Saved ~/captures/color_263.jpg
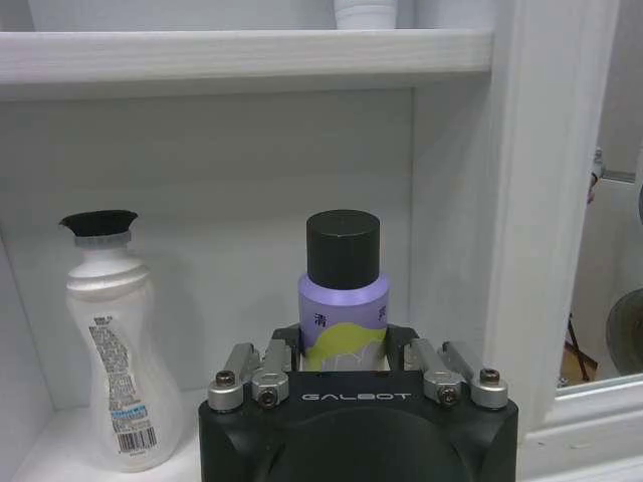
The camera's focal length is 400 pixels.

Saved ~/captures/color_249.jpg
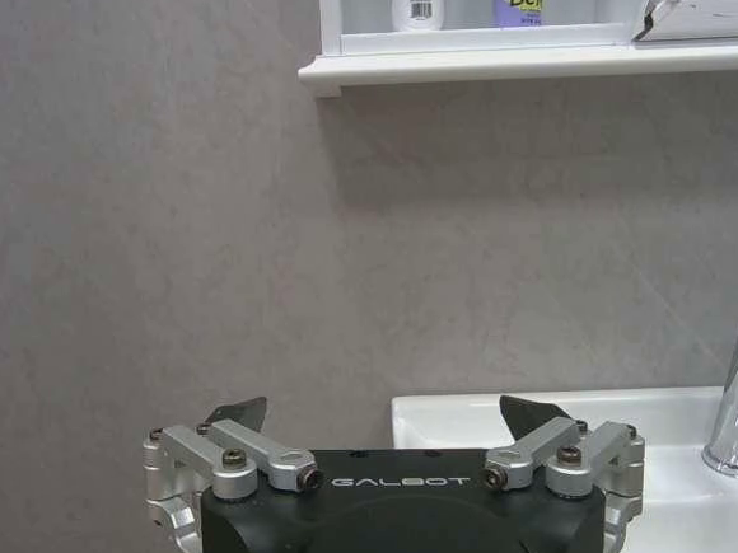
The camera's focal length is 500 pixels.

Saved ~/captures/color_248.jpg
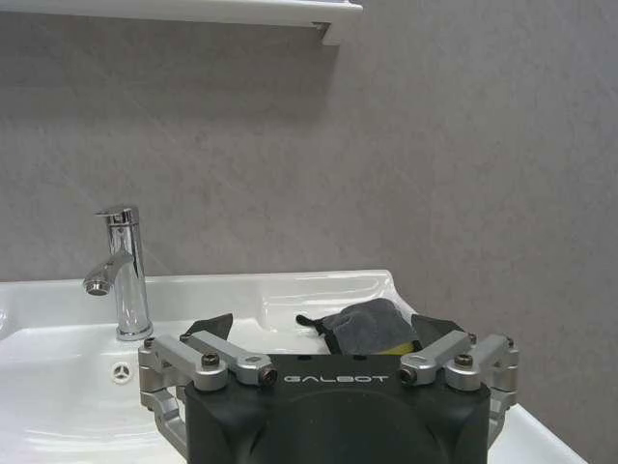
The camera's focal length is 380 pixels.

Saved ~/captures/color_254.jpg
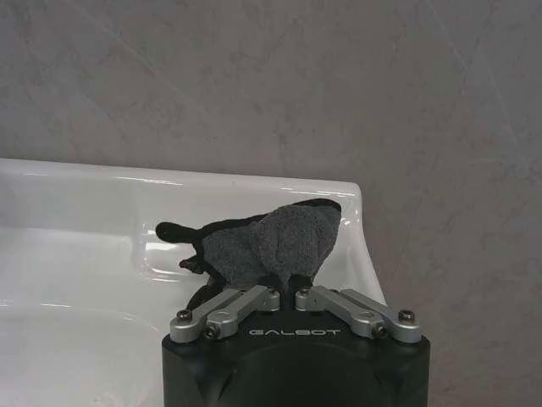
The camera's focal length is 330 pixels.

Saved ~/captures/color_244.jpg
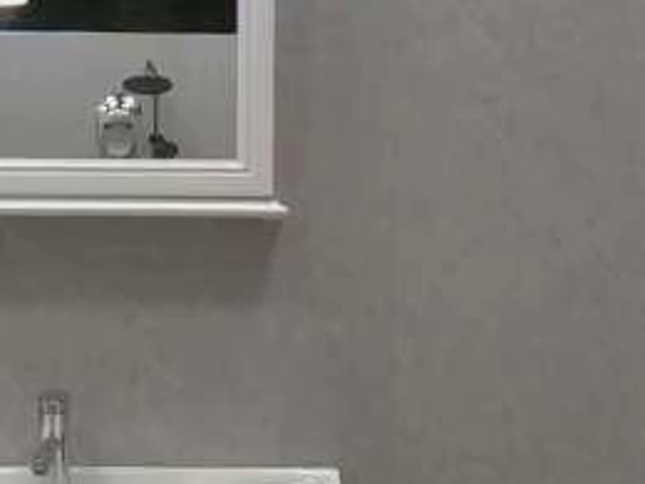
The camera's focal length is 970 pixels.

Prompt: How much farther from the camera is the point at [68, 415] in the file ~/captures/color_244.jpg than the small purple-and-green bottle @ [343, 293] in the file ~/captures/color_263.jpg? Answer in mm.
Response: 1125 mm

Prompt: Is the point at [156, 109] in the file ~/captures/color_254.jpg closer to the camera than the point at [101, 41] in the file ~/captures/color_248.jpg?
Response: yes

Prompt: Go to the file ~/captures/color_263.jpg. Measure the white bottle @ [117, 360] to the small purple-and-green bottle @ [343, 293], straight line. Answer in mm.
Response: 128 mm

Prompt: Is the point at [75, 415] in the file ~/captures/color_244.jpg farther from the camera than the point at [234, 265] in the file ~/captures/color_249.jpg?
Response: yes

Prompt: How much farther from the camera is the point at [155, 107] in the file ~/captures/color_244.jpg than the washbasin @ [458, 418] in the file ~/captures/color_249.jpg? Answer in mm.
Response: 705 mm

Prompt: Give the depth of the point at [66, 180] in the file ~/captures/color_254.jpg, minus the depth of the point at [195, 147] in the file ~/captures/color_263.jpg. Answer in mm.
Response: 66 mm

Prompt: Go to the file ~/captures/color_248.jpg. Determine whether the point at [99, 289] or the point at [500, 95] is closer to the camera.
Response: the point at [99, 289]

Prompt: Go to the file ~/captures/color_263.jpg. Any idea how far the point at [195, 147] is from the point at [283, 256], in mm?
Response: 94 mm

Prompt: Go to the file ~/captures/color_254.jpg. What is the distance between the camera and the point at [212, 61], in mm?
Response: 282 mm

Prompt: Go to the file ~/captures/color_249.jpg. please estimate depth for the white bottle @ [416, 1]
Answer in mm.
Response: 463 mm

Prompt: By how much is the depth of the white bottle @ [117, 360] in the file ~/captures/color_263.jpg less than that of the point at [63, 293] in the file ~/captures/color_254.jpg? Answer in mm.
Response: 82 mm

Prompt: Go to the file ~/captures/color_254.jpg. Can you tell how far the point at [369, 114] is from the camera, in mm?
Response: 307 mm

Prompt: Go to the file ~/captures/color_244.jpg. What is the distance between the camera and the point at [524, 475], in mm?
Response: 1433 mm

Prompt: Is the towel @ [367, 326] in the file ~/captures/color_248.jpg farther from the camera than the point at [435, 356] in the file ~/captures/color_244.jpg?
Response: no

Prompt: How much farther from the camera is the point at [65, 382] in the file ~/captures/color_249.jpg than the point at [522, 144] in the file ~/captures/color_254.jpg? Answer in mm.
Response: 313 mm

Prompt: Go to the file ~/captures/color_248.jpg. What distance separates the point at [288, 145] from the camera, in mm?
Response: 600 mm

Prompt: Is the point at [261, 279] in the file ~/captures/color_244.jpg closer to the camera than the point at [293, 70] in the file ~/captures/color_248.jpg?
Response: no

